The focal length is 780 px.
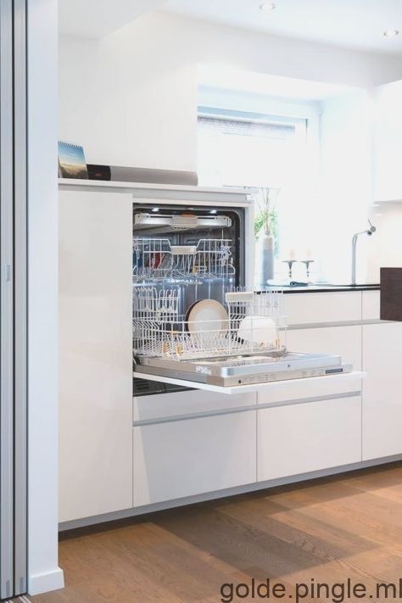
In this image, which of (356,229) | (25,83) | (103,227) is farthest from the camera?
(356,229)

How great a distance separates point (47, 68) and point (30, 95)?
12 cm

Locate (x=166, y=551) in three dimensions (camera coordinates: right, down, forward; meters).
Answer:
(-0.13, 0.95, 2.97)

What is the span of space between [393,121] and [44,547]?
3.18 metres

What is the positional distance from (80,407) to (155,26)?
198 cm

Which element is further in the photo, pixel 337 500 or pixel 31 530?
pixel 337 500

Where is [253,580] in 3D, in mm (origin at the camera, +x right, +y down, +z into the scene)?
(180, 961, 2691)

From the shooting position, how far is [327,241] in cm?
489

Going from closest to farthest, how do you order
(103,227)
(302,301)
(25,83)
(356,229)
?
(25,83) → (103,227) → (302,301) → (356,229)

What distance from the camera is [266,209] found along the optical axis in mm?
4770

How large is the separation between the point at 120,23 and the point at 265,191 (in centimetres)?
162

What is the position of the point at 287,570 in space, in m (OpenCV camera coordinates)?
(0.31, 0.95, 2.77)

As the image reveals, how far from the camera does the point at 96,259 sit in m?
3.06

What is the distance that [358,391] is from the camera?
154 inches

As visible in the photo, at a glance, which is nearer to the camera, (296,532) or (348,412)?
(296,532)

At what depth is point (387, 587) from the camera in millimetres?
2623

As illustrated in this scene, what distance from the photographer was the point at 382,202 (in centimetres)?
479

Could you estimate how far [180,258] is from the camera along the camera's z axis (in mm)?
3367

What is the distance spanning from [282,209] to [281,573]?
8.53ft

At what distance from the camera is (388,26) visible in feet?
13.7

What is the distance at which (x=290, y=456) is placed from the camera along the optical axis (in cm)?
368

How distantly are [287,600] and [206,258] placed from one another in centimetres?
148
